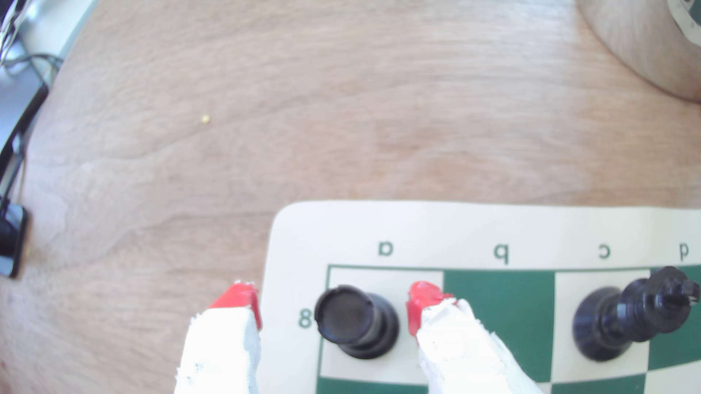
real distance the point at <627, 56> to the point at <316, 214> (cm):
15
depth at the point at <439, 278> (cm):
14
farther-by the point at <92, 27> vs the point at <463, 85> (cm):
8
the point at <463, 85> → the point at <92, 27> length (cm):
27
